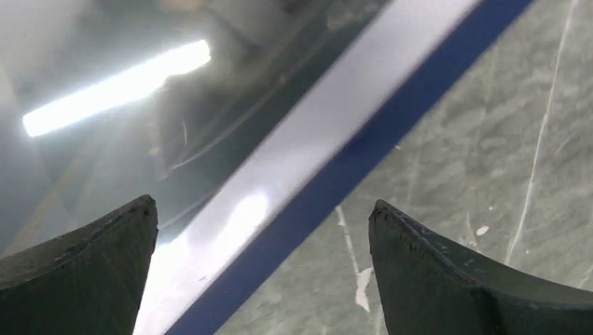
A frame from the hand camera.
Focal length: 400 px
Query: For this image, is point (64, 23) less than 10 cm away from the camera?
Result: No.
Query: I want to know how far point (579, 106) is from the camera. Reply in plain English.
Result: The camera is 24.7 cm from point (579, 106).
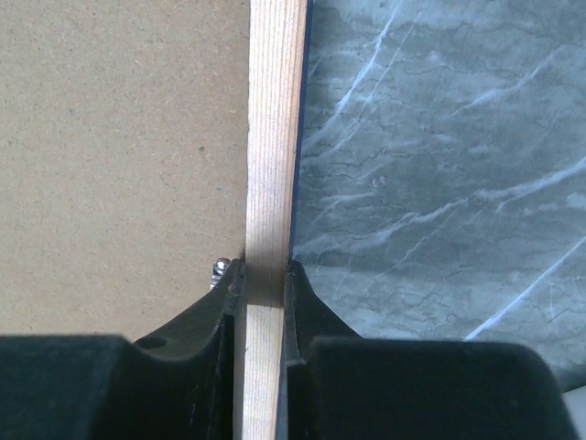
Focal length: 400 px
Query: For this image, is point (140, 196) less than 35 cm away from the camera?
Result: Yes.
Query: I want to know how far point (124, 241) is from the camera. Reply in plain English.
Result: The camera is 16.1 cm from point (124, 241).
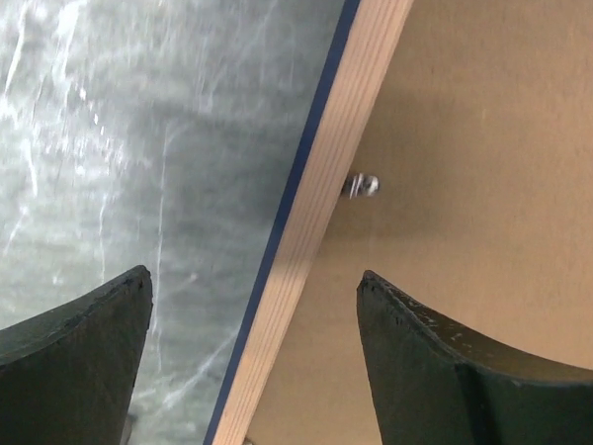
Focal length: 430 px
Query: For this image, is point (534, 338) less than 38 cm away from the camera?
Result: Yes.
Query: I want to know how far point (174, 300) is from the camera. Reply in plain English.
Result: The camera is 18.6 cm from point (174, 300).
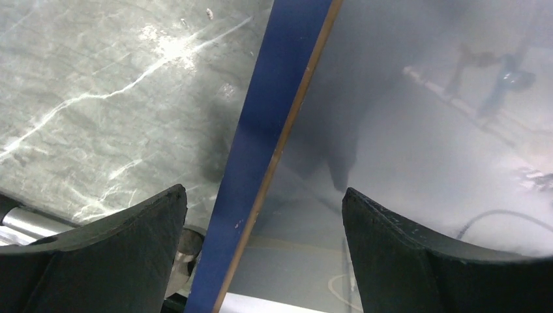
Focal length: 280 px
Query: For this image, is point (174, 66) less than 30 cm away from the camera?
Result: Yes.
Query: I want to know how far point (353, 210) is from the camera. Reply in plain English.
Result: The camera is 12.7 cm from point (353, 210).
